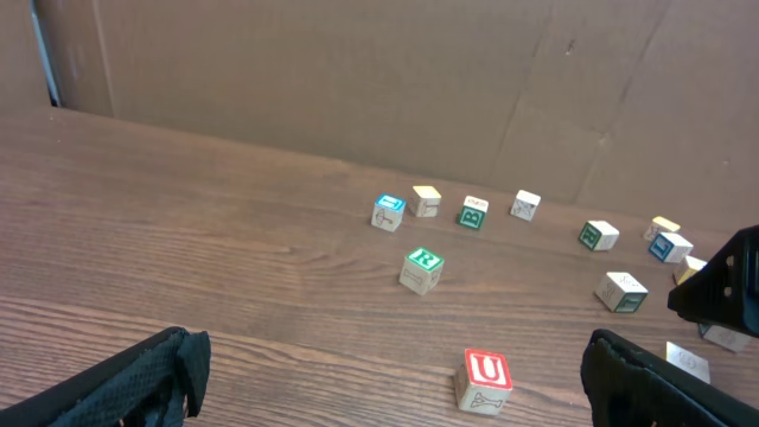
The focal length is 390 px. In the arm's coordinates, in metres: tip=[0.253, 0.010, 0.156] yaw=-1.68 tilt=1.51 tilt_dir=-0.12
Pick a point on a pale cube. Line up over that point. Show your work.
Pale cube: pixel (620, 291)
Spot straight below the gripper: below the picture
Gap right in the picture ≈ 0.277 m
Gap up in the picture ≈ 0.237 m
Picture right, in the arm's axes = (cos(yaw), sin(yaw)) = (cos(-1.68), sin(-1.68)) = (-0.109, -0.994)
Picture up, in the arm's axes = (-sin(yaw), cos(yaw)) = (0.994, -0.109)
Move = gap right · picture right + gap up · picture up = 0.277 · (-0.109, -0.994) + 0.237 · (0.994, -0.109) = (0.205, -0.301) m
Goal = tip + move = (0.253, 0.010) + (0.205, -0.301) = (0.458, -0.291) m
Length of the move = √(0.205² + (-0.301)²) = 0.364 m
Already lined up (within 0.02 m)? 0.364 ≥ 0.02, so no
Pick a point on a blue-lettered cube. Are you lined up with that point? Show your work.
Blue-lettered cube: pixel (388, 205)
Spot straight below the gripper: below the picture
Gap right in the picture ≈ 0.034 m
Gap up in the picture ≈ 0.331 m
Picture right, in the arm's axes = (cos(yaw), sin(yaw)) = (cos(-1.68), sin(-1.68)) = (-0.109, -0.994)
Picture up, in the arm's axes = (-sin(yaw), cos(yaw)) = (0.994, -0.109)
Move = gap right · picture right + gap up · picture up = 0.034 · (-0.109, -0.994) + 0.331 · (0.994, -0.109) = (0.325, -0.070) m
Goal = tip + move = (0.253, 0.010) + (0.325, -0.070) = (0.578, -0.060) m
Length of the move = √(0.325² + (-0.070)²) = 0.332 m
Lined up (within 0.02 m)? 0.332 ≥ 0.02, so no
